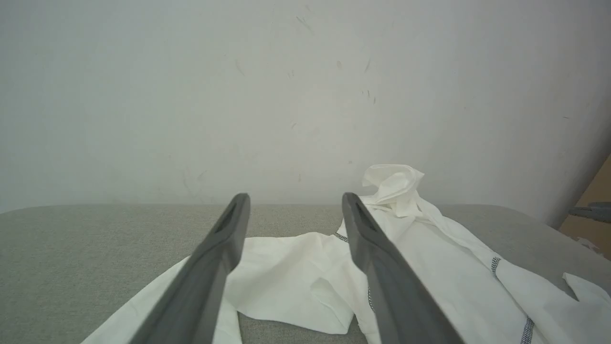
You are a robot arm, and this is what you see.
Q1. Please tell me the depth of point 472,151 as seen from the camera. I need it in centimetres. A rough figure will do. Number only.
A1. 65

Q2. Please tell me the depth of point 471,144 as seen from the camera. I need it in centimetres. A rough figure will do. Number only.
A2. 64

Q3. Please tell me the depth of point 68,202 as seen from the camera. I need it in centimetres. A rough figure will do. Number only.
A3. 50

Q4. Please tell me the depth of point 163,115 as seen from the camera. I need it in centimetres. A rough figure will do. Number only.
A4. 46

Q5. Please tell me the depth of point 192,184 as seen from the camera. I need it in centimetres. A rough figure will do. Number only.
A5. 54

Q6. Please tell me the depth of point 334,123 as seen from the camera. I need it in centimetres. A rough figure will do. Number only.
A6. 54

